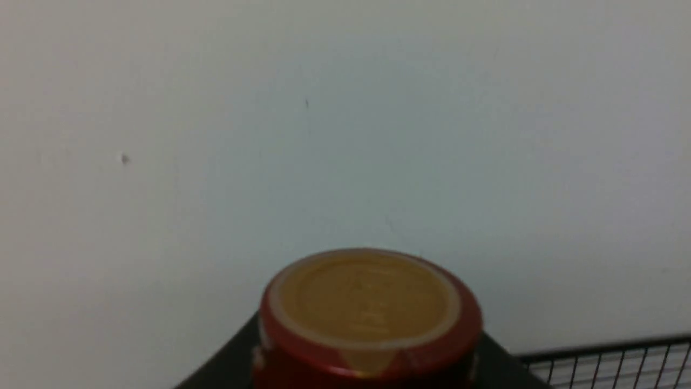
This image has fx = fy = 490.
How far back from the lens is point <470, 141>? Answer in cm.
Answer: ~25.0 cm.
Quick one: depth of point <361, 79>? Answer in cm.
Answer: ~22.9 cm.
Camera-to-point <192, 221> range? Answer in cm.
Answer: ~24.8 cm.
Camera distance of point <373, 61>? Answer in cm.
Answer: ~22.6 cm.
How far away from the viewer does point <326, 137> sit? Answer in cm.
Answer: ~23.8 cm.
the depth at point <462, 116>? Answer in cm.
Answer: ~24.3 cm.
